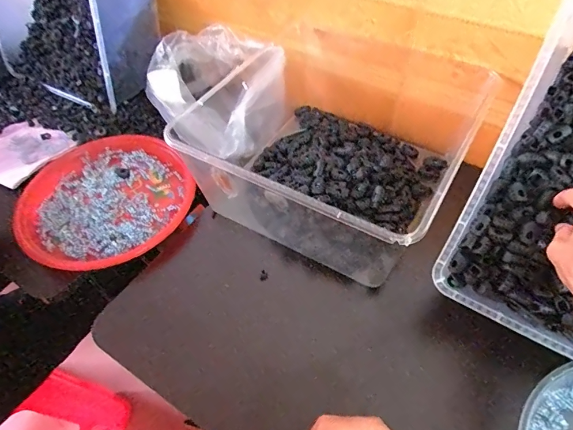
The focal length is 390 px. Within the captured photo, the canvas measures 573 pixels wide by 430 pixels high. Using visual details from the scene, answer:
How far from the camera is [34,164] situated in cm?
61.4

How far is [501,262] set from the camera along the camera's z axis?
1.232 ft

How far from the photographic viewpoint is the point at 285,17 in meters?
0.619

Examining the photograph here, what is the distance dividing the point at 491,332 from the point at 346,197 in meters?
0.236

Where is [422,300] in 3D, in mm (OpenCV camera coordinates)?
(169, 107, 478)

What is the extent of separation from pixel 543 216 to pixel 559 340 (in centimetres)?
11.6

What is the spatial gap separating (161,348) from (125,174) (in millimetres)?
271

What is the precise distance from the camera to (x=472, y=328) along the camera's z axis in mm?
463

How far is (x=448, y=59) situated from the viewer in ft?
1.669

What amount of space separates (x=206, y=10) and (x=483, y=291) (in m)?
0.678

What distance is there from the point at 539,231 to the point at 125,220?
0.490m

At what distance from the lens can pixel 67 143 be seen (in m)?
0.654

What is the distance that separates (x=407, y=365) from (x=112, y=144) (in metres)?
0.539

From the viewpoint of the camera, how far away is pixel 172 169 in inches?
23.66

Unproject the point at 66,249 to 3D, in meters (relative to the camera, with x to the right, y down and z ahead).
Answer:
(-0.290, 0.046, 0.512)

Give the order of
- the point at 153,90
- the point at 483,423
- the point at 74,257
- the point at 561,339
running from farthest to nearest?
the point at 153,90 > the point at 74,257 > the point at 483,423 > the point at 561,339

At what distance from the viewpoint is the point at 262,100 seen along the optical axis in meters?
0.582

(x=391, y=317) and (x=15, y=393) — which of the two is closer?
(x=391, y=317)

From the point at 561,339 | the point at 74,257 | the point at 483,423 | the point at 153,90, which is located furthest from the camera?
the point at 153,90

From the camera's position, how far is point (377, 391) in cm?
46.8

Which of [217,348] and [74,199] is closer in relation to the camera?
[217,348]

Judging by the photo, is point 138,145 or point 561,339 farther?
point 138,145

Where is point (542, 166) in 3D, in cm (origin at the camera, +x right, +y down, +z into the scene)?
(26.2, -4.9, 39.9)
